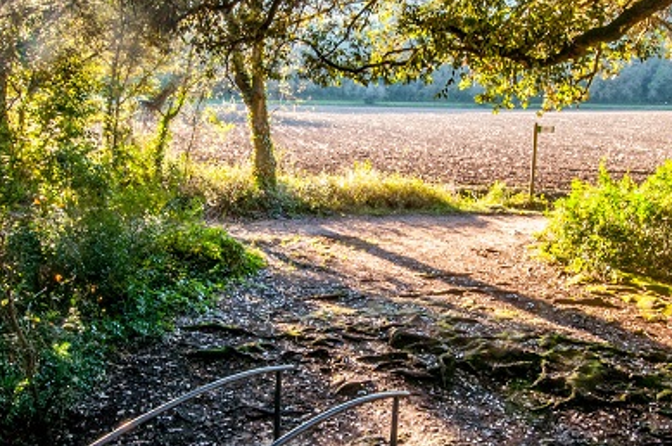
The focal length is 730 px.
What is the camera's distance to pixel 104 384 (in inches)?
284

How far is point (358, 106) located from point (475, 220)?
178ft

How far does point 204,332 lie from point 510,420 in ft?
12.7

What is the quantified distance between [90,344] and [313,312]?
3.31 meters

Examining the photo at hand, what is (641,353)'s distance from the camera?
7871mm

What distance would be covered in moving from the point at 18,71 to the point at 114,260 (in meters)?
3.62

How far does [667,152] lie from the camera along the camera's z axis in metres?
35.0

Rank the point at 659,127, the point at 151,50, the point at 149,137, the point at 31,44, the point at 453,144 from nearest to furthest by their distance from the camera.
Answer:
1. the point at 31,44
2. the point at 151,50
3. the point at 149,137
4. the point at 453,144
5. the point at 659,127

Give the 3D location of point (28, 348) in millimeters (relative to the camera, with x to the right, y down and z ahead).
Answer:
(-2583, 1056, 6143)

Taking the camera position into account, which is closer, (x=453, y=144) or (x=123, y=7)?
(x=123, y=7)

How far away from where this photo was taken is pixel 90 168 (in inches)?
328

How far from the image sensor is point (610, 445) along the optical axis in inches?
238

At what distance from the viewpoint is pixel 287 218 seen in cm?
1696

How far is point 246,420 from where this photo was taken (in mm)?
6663

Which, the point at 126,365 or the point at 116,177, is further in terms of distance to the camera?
the point at 116,177

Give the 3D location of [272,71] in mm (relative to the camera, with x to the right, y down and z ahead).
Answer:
(-786, -1865, 9029)

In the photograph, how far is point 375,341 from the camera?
8.34 metres

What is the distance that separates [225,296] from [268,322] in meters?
1.22

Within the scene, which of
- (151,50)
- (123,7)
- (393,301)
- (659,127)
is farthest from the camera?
(659,127)

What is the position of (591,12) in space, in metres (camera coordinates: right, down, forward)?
(3.43, -2.81, 9.71)

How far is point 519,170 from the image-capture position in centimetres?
2656

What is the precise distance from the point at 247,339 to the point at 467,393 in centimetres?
270

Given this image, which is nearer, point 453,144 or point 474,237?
point 474,237
